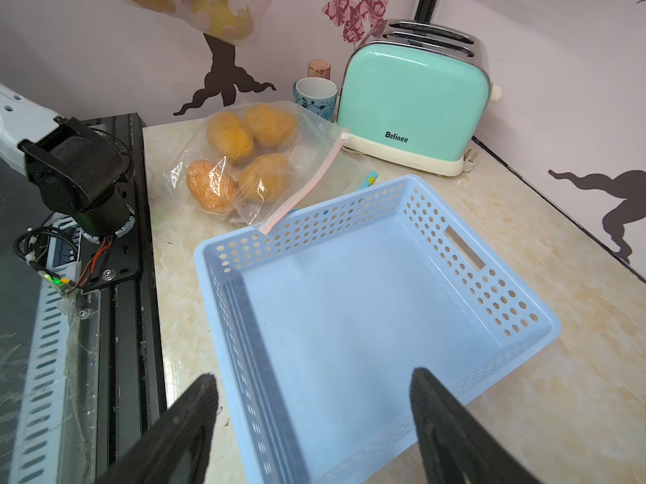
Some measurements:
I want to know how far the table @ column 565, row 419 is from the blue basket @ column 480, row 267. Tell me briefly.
About 177 mm apart.
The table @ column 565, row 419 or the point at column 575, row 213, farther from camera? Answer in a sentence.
That's the point at column 575, row 213.
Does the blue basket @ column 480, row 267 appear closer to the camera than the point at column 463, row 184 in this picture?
Yes
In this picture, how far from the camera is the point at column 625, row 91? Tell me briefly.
Somewhere near 442 mm.
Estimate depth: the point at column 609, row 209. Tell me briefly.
Close to 499 mm.
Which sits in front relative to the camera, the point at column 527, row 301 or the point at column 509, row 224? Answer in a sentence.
That's the point at column 527, row 301.
